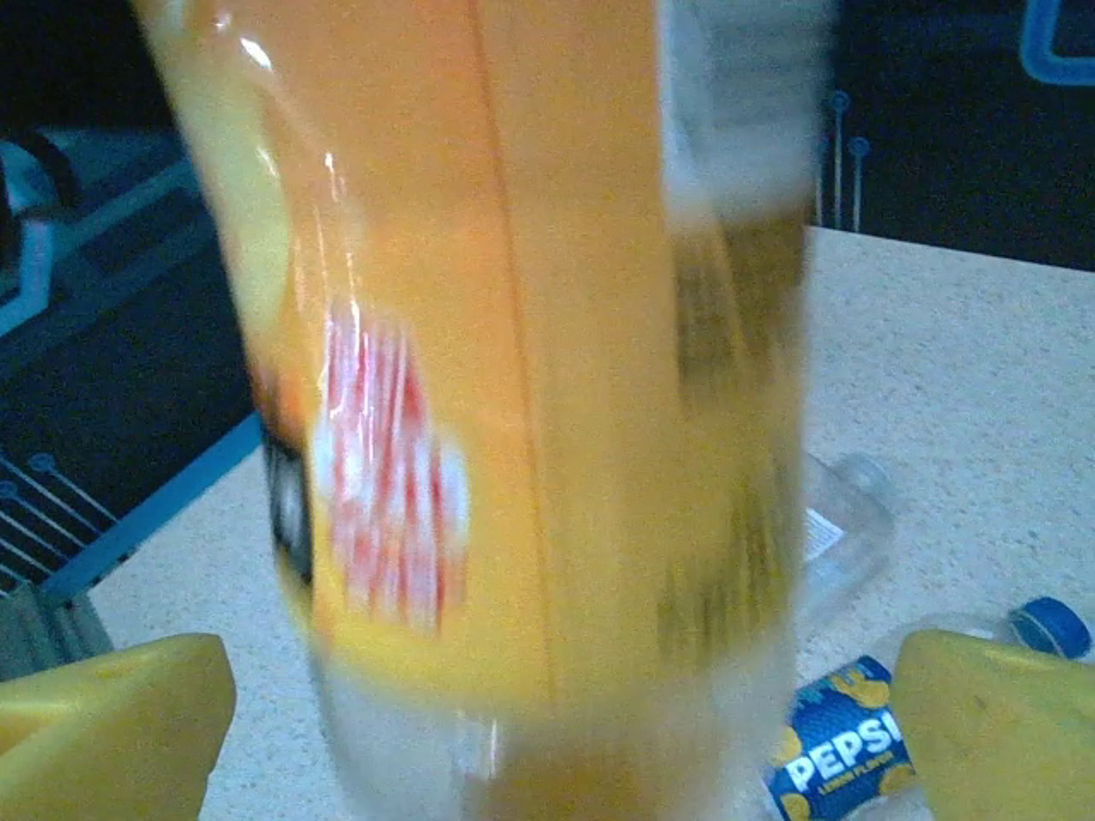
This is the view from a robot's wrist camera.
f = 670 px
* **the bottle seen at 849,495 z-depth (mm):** 387
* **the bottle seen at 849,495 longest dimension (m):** 0.093
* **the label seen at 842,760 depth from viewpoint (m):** 0.293
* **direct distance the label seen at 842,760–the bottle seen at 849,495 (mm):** 149
